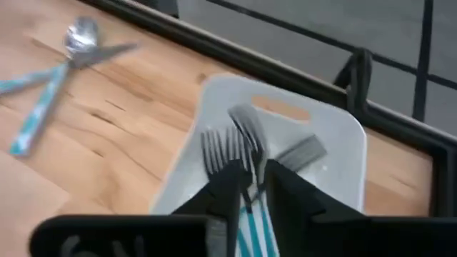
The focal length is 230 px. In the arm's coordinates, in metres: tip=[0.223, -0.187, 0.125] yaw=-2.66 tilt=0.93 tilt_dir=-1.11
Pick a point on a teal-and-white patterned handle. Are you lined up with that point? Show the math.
Teal-and-white patterned handle: pixel (32, 124)
Spot straight below the gripper: (239, 222)
Gap right in the image ≈ -0.220 m
Gap up in the image ≈ 0.089 m
Image right, in the arm's axes = (cos(yaw), sin(yaw)) = (cos(-2.66), sin(-2.66)) = (-0.886, -0.463)
Image up, in the arm's axes = (-sin(yaw), cos(yaw)) = (0.463, -0.886)
Move = gap right · image right + gap up · image up = -0.220 · (-0.886, -0.463) + 0.089 · (0.463, -0.886) = (0.236, 0.023) m
New position = tip + move = (0.223, -0.187) + (0.236, 0.023) = (0.459, -0.164) m
Distance to move = √(0.236² + 0.023²) = 0.237 m
Lined up (within 0.02 m)? 0.237 ≥ 0.02, so no
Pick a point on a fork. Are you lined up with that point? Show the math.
Fork: pixel (219, 154)
Spot straight below the gripper: (239, 222)
Gap right in the image ≈ -0.021 m
Gap up in the image ≈ 0.059 m
Image right, in the arm's axes = (cos(yaw), sin(yaw)) = (cos(-2.66), sin(-2.66)) = (-0.886, -0.463)
Image up, in the arm's axes = (-sin(yaw), cos(yaw)) = (0.463, -0.886)
Move = gap right · image right + gap up · image up = -0.021 · (-0.886, -0.463) + 0.059 · (0.463, -0.886) = (0.046, -0.043) m
New position = tip + move = (0.223, -0.187) + (0.046, -0.043) = (0.269, -0.230) m
Distance to move = √(0.046² + (-0.043)²) = 0.063 m
Lined up (within 0.02 m)? 0.063 ≥ 0.02, so no
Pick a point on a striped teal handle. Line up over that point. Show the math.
Striped teal handle: pixel (11, 85)
Spot straight below the gripper: (239, 222)
Gap right in the image ≈ -0.265 m
Gap up in the image ≈ 0.141 m
Image right, in the arm's axes = (cos(yaw), sin(yaw)) = (cos(-2.66), sin(-2.66)) = (-0.886, -0.463)
Image up, in the arm's axes = (-sin(yaw), cos(yaw)) = (0.463, -0.886)
Move = gap right · image right + gap up · image up = -0.265 · (-0.886, -0.463) + 0.141 · (0.463, -0.886) = (0.300, -0.002) m
New position = tip + move = (0.223, -0.187) + (0.300, -0.002) = (0.523, -0.189) m
Distance to move = √(0.300² + (-0.002)²) = 0.300 m
Lined up before moving (within 0.02 m)? 0.300 ≥ 0.02, so no
